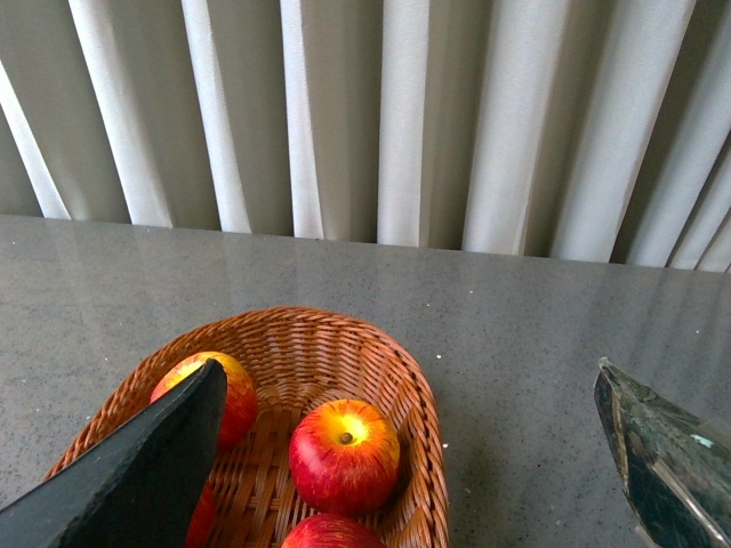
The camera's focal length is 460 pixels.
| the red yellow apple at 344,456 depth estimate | 27 cm. |
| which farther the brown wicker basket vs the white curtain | The white curtain. |
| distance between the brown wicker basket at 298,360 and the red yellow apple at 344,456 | 16 cm. |
